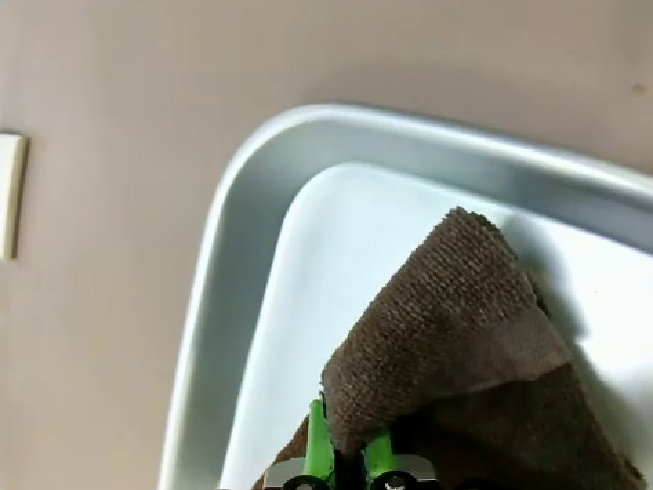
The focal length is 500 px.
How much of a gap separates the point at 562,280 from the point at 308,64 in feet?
0.413

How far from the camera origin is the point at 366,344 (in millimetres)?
126

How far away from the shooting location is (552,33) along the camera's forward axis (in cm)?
13.8

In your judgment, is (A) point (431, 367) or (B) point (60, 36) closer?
(A) point (431, 367)

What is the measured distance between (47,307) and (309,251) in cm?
25.7

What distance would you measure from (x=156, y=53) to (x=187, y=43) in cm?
2.7

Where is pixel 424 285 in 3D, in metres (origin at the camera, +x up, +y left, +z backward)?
(-0.010, -0.025, -0.125)

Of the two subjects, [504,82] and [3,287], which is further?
[3,287]

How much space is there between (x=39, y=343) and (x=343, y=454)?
0.327 m

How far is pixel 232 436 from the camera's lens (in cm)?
21.0

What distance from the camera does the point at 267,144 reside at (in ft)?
0.559

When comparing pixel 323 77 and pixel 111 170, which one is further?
pixel 111 170

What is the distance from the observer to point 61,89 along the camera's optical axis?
13.16 inches

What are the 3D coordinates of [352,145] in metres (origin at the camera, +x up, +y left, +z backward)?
(0.033, -0.009, -0.165)

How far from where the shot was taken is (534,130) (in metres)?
0.142

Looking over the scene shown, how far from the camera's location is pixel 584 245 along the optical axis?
13.1 centimetres

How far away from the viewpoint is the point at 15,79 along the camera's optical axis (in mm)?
406

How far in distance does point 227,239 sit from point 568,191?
0.120 metres

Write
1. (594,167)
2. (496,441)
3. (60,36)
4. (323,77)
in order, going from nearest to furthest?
(594,167) → (496,441) → (323,77) → (60,36)

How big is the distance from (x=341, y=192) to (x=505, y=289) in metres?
0.075

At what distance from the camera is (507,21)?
14.7 centimetres

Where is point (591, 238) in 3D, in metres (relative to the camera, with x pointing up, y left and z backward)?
(0.003, -0.075, -0.130)

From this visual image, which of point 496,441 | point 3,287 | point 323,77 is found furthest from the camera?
point 3,287
